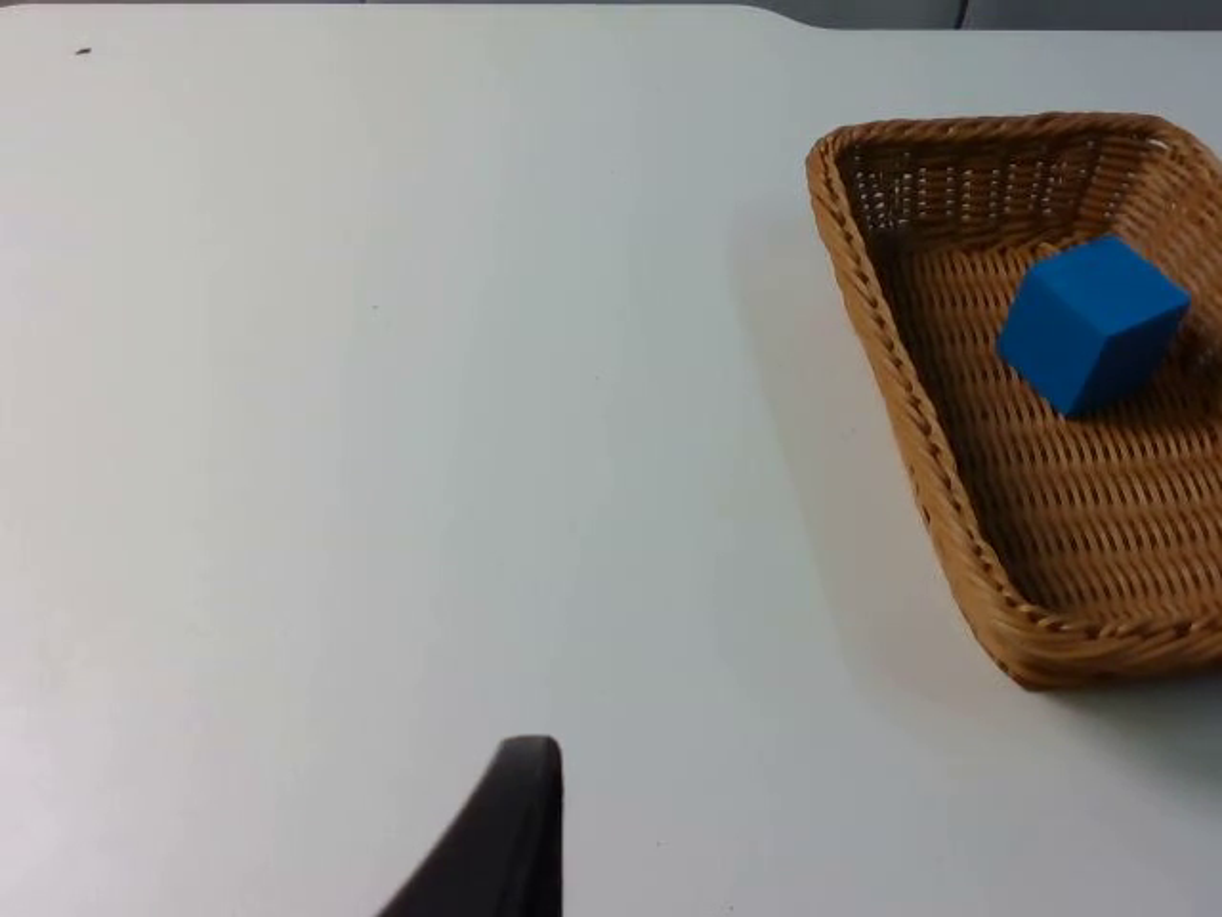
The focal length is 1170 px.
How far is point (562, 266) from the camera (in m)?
0.594
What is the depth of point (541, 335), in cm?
56.1
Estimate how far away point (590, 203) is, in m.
0.626
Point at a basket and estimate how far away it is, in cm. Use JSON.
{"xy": [917, 440], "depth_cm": 44.7}
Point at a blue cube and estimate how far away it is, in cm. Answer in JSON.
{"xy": [1089, 321], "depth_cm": 48.8}
